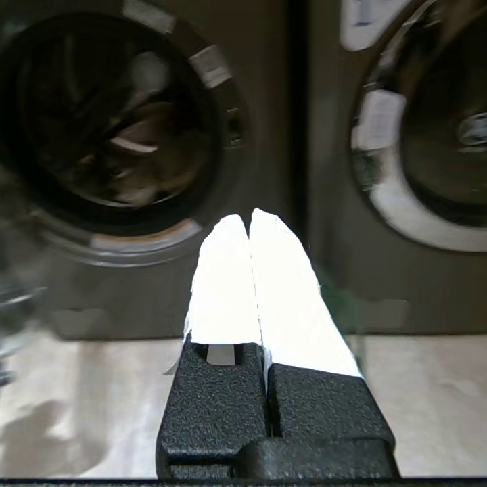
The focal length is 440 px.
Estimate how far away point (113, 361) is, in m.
1.139
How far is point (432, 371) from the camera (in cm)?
99.3
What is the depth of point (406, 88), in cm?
64.2
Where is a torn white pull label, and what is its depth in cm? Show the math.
Position in the image: (382, 109)
Edge pixels: (372, 149), (384, 90)
Size in pixels = sqrt((384 - 372)^2 + (149 - 90)^2) = 60 px
Actual size: about 9.7 cm
Distance = focal length * actual size / size in pixels = 440 * 9.7 / 60 = 71.1 cm
